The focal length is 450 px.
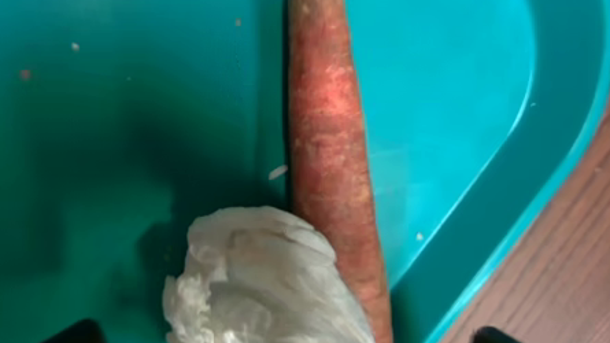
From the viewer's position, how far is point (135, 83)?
106 millimetres

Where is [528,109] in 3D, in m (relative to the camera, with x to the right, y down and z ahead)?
(0.073, -0.020, 0.148)

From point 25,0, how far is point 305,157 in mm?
71

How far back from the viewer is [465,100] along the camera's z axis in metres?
0.140

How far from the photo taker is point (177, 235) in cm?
12.0

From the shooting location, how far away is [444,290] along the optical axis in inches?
5.66

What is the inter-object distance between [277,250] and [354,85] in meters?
0.043

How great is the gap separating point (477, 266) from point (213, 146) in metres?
0.090

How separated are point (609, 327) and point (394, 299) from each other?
122 millimetres

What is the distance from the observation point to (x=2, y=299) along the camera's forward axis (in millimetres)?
110

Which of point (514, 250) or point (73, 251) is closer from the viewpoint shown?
point (73, 251)

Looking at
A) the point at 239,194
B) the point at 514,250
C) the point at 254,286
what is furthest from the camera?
the point at 514,250

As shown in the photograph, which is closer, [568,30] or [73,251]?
[73,251]

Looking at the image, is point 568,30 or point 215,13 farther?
point 568,30

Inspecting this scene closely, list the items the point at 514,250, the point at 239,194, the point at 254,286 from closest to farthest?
the point at 254,286 < the point at 239,194 < the point at 514,250

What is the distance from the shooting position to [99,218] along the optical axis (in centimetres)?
11.2

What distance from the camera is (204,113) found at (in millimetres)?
114

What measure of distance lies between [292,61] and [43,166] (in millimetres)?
65

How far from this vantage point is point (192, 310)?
0.342ft

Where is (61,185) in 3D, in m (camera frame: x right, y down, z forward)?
(-0.060, 0.004, 0.107)

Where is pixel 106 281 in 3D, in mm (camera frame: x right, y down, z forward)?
(-54, 30, 118)

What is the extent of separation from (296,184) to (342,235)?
17 mm

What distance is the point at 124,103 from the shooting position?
0.107 metres
